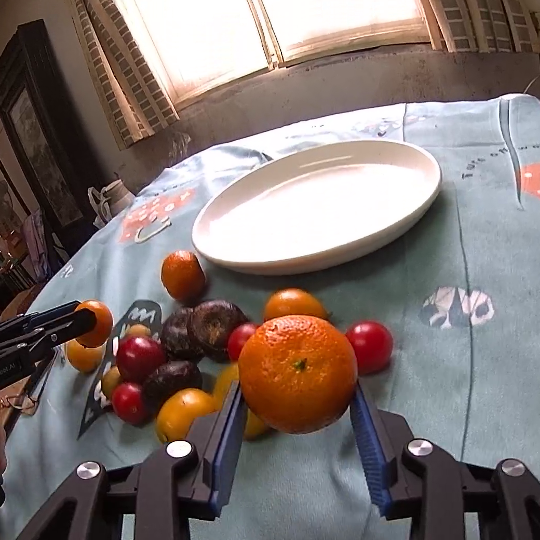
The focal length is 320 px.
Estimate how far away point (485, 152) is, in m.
0.292
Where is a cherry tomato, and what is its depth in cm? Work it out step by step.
Location: (370, 339)
Opposite edges: (364, 321), (380, 369)
Span in pixels = sqrt((380 - 364)^2 + (369 - 321)^2) = 51 px
True span ≈ 2.8 cm
Depth = focal length * true span / span in pixels = 320 * 2.8 / 51 = 17.6 cm
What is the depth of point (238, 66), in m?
0.927
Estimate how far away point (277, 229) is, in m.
0.316
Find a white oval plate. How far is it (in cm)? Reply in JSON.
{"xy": [324, 206], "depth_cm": 32.0}
